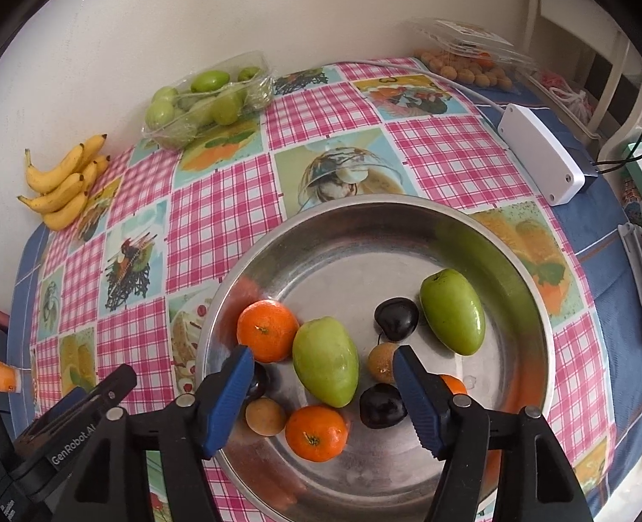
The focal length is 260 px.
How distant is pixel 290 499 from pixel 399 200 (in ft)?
0.698

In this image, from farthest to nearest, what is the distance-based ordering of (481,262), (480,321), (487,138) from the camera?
1. (487,138)
2. (481,262)
3. (480,321)

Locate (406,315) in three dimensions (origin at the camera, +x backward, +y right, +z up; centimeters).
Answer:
(-14.9, 5.2, -3.2)

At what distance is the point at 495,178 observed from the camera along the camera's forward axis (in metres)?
0.204

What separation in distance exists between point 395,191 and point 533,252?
0.135m

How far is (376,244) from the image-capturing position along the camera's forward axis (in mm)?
188

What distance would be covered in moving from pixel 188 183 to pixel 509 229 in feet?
1.065

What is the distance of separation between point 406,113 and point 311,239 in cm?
19.6

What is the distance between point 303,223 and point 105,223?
1.007 ft

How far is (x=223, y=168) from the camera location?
0.840 ft

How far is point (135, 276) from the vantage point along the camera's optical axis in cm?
22.5

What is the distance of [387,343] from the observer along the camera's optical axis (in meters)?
0.146

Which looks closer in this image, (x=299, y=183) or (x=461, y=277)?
(x=461, y=277)

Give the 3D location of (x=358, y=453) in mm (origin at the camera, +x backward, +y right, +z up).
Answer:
(-136, 25, -126)

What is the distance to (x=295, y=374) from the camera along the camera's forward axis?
0.165 m

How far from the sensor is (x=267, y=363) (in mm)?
170

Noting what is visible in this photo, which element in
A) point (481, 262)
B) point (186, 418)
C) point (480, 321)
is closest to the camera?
point (186, 418)

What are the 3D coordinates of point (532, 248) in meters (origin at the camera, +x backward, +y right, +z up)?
(-0.170, 0.183, 0.014)

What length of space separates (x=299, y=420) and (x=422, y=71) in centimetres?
43.3

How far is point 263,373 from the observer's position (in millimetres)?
153

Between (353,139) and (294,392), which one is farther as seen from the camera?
(353,139)

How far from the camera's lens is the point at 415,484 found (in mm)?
118

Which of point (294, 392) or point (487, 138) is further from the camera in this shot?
point (487, 138)
